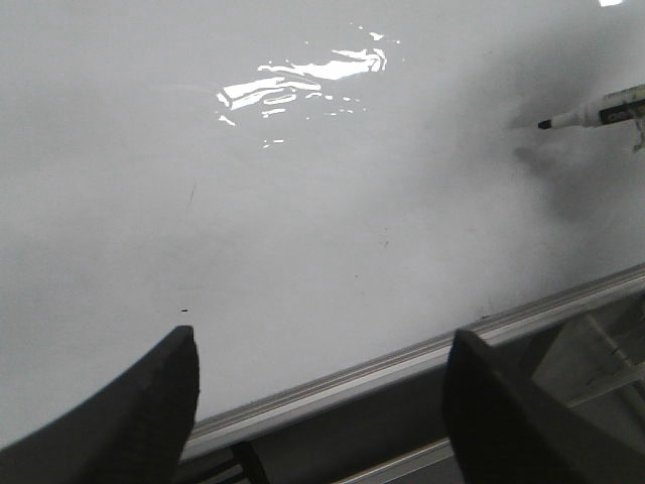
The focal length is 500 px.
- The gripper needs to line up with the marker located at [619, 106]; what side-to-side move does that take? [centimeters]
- Roughly 14.5 cm right for the marker located at [619, 106].
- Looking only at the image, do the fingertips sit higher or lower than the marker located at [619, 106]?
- The fingertips are lower in the image.
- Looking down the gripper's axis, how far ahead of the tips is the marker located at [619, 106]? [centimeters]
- 14.7 cm ahead.
